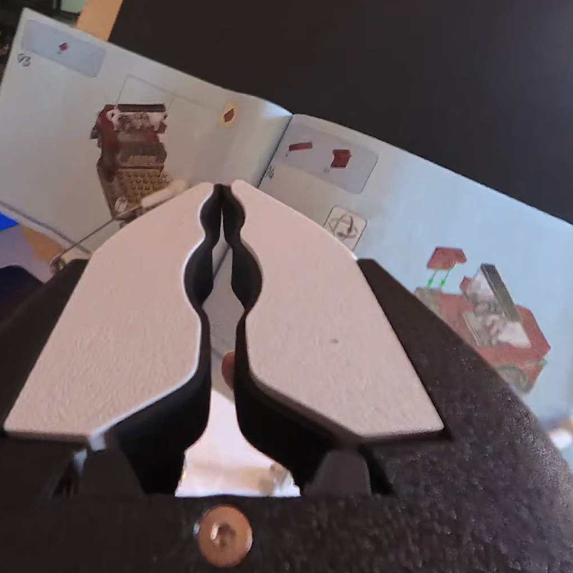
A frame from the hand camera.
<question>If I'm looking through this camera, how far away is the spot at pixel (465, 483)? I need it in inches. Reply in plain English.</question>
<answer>The spot at pixel (465, 483) appears at a camera distance of 2.6 inches.</answer>
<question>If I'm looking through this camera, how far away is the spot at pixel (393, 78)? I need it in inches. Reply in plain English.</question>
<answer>The spot at pixel (393, 78) appears at a camera distance of 8.3 inches.</answer>
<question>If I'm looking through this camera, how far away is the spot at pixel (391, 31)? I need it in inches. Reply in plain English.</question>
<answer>The spot at pixel (391, 31) appears at a camera distance of 8.2 inches.</answer>
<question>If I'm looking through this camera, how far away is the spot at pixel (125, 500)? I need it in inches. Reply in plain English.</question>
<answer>The spot at pixel (125, 500) appears at a camera distance of 2.2 inches.</answer>
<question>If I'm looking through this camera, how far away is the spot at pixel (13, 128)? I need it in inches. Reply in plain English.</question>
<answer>The spot at pixel (13, 128) appears at a camera distance of 10.1 inches.</answer>
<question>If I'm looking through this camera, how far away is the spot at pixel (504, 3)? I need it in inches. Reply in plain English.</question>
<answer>The spot at pixel (504, 3) appears at a camera distance of 7.8 inches.</answer>
